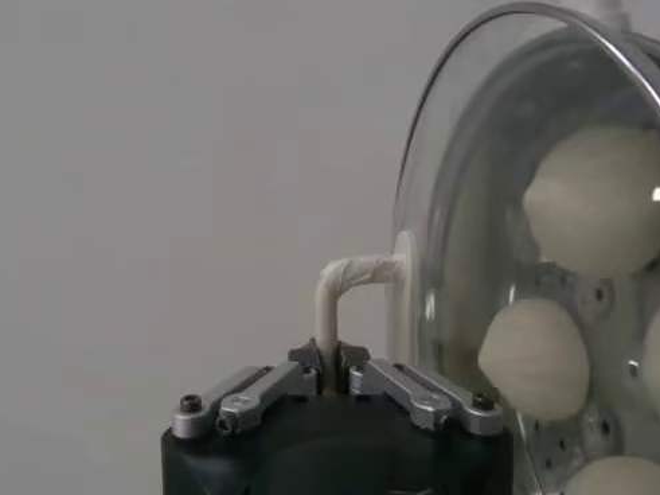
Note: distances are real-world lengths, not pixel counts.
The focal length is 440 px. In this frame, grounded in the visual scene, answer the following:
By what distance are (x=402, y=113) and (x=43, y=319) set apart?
1.491 ft

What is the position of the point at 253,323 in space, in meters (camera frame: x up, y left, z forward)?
(-0.085, 0.086, 0.489)

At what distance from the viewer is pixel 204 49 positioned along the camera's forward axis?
47.6cm

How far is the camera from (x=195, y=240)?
478 mm

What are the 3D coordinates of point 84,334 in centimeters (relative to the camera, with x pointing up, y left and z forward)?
(-9.4, 26.8, 46.2)

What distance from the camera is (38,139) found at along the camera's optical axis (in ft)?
1.478

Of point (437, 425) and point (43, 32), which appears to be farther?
point (43, 32)

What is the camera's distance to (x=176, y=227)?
1.557 ft

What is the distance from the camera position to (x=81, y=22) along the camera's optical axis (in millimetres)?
456

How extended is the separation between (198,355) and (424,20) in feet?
1.487

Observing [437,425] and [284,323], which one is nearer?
[437,425]

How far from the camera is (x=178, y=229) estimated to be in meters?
0.475

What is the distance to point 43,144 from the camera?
1.481 feet

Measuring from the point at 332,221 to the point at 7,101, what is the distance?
37.1 centimetres

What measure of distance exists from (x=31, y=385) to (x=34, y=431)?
1.99 inches

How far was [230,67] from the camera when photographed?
480 mm

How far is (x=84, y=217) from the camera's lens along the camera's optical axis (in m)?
0.460

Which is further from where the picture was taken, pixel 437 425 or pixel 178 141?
pixel 178 141

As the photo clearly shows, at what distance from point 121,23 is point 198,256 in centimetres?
26.5

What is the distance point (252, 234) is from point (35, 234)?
23.2 centimetres

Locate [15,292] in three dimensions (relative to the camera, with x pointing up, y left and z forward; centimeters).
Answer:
(-4.8, 33.7, 44.9)
